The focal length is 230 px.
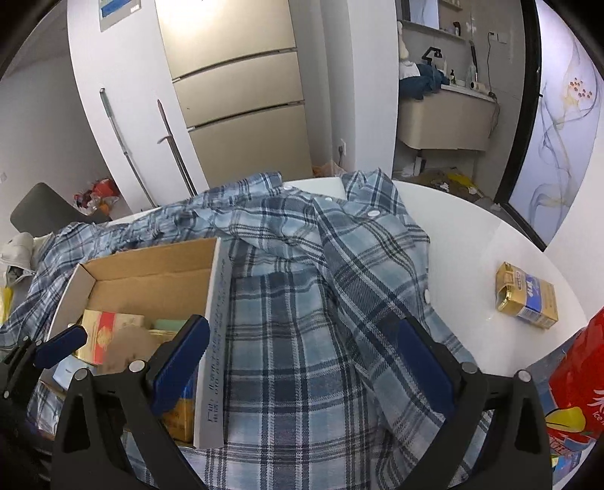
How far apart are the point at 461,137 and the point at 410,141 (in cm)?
38.2

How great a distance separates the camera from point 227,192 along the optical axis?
335 mm

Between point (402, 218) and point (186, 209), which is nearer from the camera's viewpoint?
point (402, 218)

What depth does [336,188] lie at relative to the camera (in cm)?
32.2

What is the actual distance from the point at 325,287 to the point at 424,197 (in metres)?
0.211

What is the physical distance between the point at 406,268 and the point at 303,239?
9.9 centimetres

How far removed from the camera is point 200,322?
3.81 inches

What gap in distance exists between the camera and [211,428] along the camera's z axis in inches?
4.38

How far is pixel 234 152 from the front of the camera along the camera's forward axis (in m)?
0.948

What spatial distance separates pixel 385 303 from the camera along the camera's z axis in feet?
0.473

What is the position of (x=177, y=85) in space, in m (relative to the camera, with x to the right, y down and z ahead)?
(-0.506, -0.680, 0.663)

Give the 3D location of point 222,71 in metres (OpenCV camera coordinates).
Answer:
(-0.311, -0.712, 0.668)

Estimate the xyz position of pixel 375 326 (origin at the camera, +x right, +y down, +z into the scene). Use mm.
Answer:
(47, 48, 137)

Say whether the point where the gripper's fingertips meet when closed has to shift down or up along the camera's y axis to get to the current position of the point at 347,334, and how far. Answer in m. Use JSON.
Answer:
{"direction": "down", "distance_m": 0.024}

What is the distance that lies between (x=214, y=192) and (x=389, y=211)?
25.8 cm

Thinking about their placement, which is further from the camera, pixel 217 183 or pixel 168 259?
pixel 217 183

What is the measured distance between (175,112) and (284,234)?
144.1 centimetres

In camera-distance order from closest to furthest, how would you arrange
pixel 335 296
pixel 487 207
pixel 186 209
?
1. pixel 335 296
2. pixel 186 209
3. pixel 487 207

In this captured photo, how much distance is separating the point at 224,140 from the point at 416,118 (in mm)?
981

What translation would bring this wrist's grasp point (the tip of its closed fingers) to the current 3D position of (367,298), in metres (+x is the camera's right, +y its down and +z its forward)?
(0.044, -0.004, 0.023)

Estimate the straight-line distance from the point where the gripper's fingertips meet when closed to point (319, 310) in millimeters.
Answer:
53

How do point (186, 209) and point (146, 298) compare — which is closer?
point (146, 298)

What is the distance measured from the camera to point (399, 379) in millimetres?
111

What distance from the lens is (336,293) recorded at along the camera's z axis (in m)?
0.173

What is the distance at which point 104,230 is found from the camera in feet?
1.037

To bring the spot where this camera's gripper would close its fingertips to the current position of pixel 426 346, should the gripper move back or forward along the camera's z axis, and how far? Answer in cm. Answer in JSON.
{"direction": "back", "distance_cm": 5.3}

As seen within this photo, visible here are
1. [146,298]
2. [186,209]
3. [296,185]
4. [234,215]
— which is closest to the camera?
[146,298]
